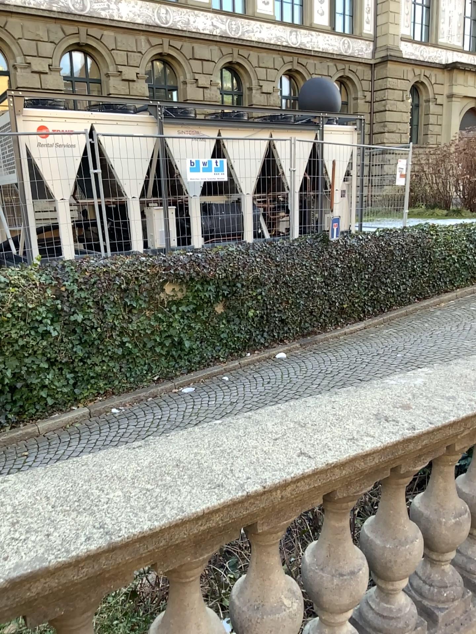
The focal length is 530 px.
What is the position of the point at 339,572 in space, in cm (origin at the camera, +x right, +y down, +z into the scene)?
(30, 76, 151)

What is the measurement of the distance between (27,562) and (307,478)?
59 cm

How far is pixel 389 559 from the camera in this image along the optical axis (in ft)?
5.32

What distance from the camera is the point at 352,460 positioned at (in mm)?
1244

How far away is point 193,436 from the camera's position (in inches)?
49.5

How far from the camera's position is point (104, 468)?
1.09m

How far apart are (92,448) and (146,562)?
276mm

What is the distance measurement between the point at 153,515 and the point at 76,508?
141 mm

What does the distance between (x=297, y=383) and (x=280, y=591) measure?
62 cm

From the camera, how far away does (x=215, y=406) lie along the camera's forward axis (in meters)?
1.51

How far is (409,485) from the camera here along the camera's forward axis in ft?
5.82

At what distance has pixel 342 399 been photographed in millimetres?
1543

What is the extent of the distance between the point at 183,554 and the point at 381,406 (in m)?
0.68

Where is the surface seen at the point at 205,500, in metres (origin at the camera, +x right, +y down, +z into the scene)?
(-0.06, 0.37, 1.02)

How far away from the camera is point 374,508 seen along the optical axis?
64.0 inches

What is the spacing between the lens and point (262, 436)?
127cm

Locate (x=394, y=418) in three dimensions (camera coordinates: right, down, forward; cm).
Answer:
(42, 29, 140)
